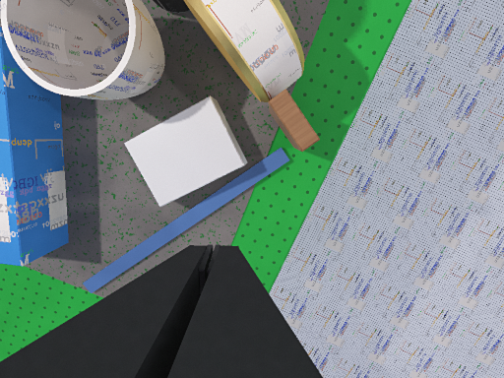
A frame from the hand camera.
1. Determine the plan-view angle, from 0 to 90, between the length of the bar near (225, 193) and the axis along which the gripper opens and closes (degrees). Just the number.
35
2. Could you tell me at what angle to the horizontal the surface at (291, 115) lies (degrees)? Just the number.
0
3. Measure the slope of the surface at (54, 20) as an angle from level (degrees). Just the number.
82
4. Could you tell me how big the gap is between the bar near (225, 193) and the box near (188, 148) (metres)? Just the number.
0.005
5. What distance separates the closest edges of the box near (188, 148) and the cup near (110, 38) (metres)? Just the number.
0.025
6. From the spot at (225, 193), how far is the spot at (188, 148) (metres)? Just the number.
0.051
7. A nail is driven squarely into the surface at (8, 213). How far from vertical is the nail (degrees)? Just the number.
0
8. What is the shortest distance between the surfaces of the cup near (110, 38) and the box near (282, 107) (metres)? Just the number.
0.080
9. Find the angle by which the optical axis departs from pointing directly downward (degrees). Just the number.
12
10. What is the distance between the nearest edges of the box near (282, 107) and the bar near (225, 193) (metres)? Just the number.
0.008
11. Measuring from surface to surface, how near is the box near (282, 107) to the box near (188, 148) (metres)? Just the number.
0.034
